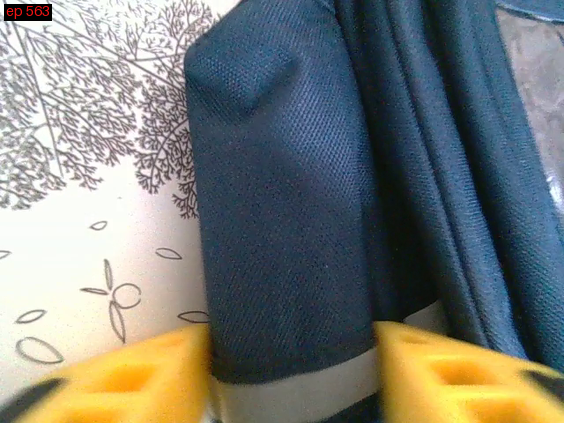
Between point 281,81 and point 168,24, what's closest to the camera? point 281,81
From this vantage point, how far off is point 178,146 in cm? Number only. 10.0
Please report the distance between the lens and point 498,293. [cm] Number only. 8.2
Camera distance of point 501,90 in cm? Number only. 9.0
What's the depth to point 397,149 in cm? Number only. 8.8
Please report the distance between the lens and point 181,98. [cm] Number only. 10.2
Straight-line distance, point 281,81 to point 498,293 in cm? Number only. 7.2
